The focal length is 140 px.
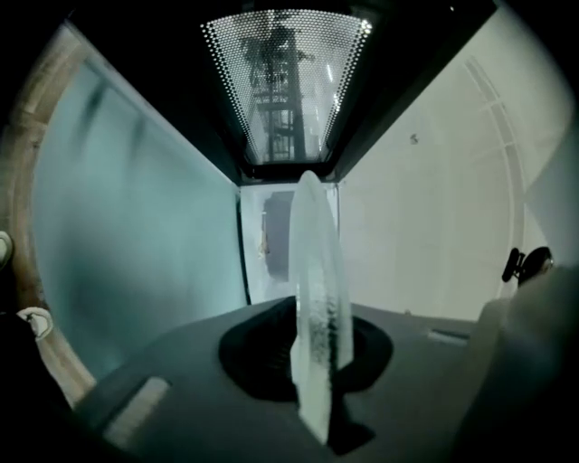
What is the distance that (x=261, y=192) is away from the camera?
315 mm

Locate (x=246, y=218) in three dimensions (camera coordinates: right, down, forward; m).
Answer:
(-0.111, -0.026, 0.313)

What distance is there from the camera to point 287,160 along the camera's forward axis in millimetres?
233

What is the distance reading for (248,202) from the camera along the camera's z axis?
0.305m

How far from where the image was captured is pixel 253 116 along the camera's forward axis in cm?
12.4

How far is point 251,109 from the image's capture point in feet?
0.375

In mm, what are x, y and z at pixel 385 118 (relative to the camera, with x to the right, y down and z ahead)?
(95, -115, 101)

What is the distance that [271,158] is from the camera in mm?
223

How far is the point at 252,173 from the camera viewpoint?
0.827ft

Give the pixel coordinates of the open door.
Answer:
(285,82)

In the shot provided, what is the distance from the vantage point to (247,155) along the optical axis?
0.199 m
